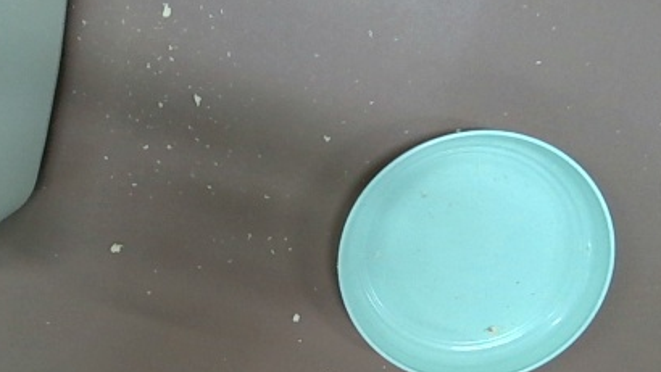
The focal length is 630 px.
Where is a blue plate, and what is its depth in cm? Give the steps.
Pixel: (476, 255)
Edge pixels: (339, 256), (613, 256)
Size in pixels = 613 - 339 = 274 px
Physical size ≈ 19.9 cm
Distance from the camera = focal length · physical size / size in pixels = 630 · 19.9 / 274 = 45.8 cm
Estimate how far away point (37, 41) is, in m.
0.392
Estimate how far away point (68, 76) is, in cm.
45.4
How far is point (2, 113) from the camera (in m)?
0.365
